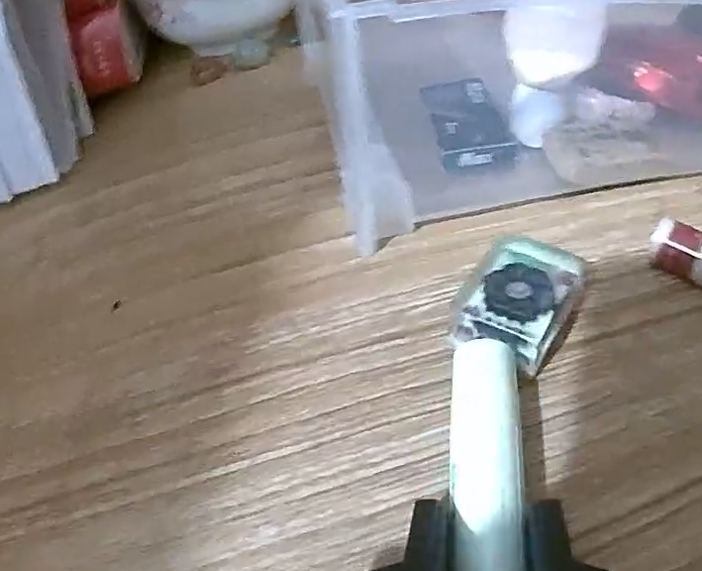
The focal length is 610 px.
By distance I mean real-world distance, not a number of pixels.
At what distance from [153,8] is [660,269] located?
26.2 centimetres

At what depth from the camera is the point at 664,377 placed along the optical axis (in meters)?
0.143

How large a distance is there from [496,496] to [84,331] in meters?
0.141

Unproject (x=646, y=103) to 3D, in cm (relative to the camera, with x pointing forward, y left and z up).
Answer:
(17.0, -8.9, 6.0)

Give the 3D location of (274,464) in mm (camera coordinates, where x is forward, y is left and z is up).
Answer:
(144, 20, -43)

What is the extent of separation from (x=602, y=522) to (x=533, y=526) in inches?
1.18

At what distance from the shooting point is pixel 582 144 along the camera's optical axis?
7.07 inches

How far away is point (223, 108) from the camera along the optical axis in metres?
0.272

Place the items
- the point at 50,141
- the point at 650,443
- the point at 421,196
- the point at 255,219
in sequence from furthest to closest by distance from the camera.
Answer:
the point at 50,141 > the point at 255,219 > the point at 421,196 > the point at 650,443

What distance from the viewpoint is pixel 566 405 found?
142mm

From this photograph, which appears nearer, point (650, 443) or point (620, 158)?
point (650, 443)

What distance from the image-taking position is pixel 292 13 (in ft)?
1.015

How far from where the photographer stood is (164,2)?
0.268m

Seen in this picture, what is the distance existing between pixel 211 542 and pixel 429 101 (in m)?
0.123

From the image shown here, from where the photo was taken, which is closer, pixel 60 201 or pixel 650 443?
pixel 650 443

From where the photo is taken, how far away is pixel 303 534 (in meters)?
0.130

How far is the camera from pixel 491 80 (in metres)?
0.156

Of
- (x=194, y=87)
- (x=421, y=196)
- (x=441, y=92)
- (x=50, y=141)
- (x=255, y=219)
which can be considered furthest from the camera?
(x=194, y=87)

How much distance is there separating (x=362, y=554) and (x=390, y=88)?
0.369 ft

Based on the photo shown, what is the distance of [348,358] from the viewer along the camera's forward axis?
0.163m

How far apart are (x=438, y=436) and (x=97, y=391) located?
0.332ft

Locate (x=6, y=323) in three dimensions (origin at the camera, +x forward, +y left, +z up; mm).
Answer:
(197, 127, -9)

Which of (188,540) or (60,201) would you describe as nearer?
(188,540)
